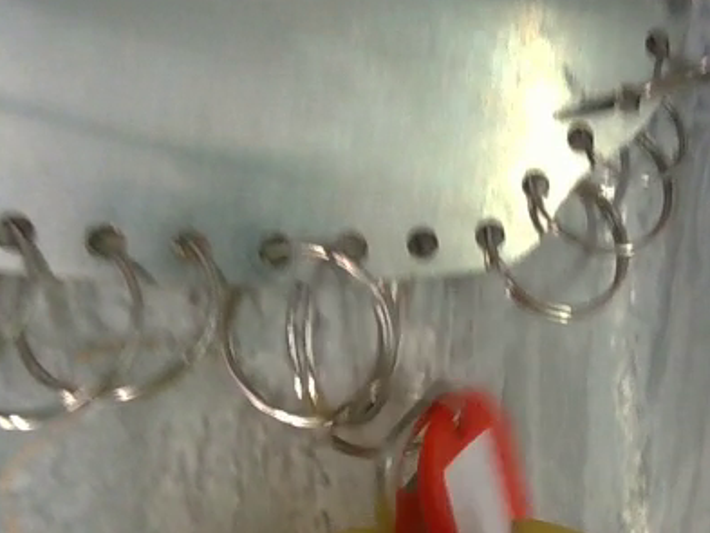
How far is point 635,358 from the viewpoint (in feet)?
0.349

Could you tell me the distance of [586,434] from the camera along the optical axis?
0.106 meters

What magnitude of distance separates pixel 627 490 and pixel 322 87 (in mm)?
77

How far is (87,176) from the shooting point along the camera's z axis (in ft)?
0.301

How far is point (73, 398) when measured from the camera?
0.093 m

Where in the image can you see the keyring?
(472, 530)

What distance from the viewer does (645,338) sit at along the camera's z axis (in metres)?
0.107

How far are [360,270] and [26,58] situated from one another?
1.88 inches

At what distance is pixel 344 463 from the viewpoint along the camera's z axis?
9.9cm

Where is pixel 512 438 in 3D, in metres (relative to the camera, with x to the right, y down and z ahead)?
(0.024, 0.026, 0.103)

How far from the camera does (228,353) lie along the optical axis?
96mm

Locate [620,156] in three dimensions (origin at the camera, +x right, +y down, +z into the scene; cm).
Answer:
(4.0, -1.7, 10.4)

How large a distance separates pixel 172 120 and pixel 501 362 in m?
0.056

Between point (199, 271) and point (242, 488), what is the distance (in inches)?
1.18

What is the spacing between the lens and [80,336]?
9.3 centimetres
